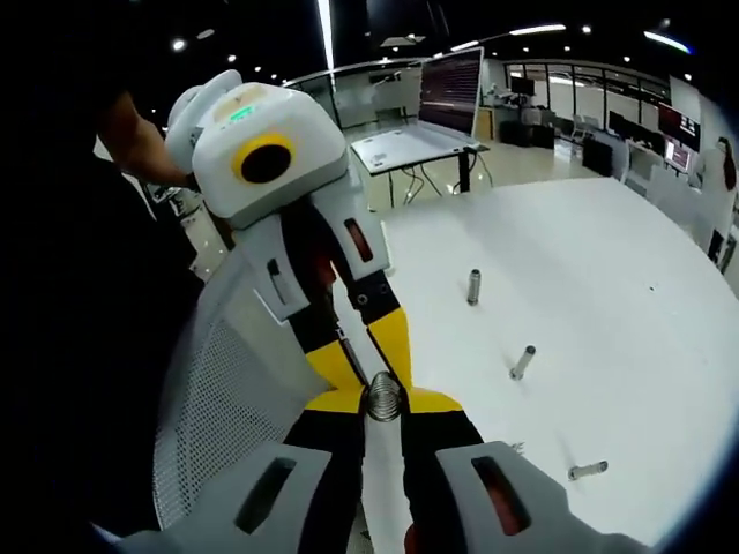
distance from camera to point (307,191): 12.4 centimetres
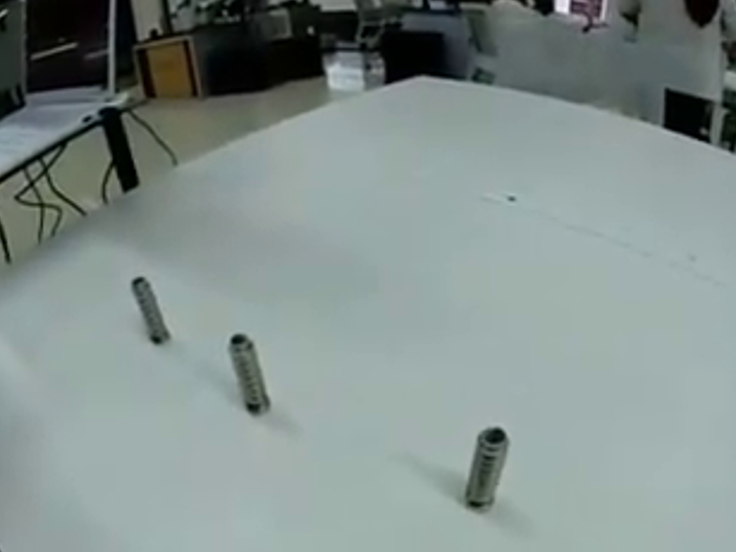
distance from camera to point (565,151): 73.0 centimetres
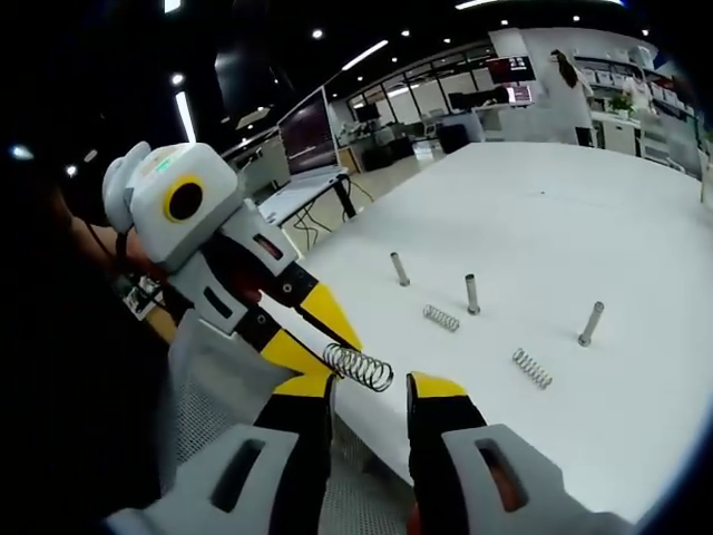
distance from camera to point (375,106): 455.0 centimetres
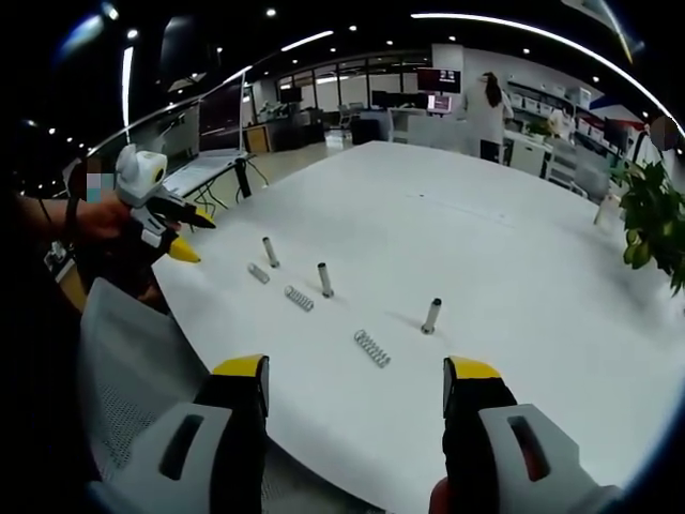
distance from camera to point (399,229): 44.8 centimetres
